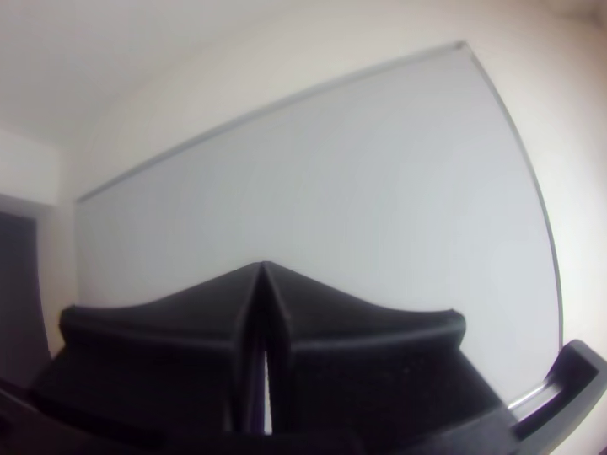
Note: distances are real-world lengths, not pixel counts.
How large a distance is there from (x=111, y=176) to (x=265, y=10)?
0.96 meters

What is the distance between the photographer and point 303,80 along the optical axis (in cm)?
85.8

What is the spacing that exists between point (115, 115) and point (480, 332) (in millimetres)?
1673

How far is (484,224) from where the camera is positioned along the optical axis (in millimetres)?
688

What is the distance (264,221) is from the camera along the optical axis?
0.85 m

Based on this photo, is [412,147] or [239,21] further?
[239,21]

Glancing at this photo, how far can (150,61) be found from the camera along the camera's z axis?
926 millimetres

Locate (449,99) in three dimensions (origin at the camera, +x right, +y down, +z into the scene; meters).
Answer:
(0.458, -0.368, 0.735)

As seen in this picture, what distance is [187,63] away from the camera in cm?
99.5

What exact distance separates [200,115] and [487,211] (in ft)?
3.27

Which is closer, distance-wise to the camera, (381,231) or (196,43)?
(381,231)

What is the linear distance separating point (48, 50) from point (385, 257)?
1.42 meters

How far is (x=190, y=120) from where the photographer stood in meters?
0.96

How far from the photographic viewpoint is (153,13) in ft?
2.35

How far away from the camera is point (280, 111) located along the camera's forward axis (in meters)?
0.87

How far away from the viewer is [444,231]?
28.23 inches

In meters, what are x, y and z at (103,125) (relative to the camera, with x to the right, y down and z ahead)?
(-0.976, -0.482, 1.107)

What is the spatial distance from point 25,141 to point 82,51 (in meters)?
0.77

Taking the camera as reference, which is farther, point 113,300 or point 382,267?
point 113,300

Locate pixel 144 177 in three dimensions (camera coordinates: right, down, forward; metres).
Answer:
(-0.617, -0.186, 0.996)

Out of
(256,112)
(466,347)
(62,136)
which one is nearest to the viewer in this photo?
(466,347)

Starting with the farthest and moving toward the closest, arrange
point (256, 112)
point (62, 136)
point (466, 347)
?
point (62, 136) → point (256, 112) → point (466, 347)

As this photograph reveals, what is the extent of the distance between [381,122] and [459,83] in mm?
302
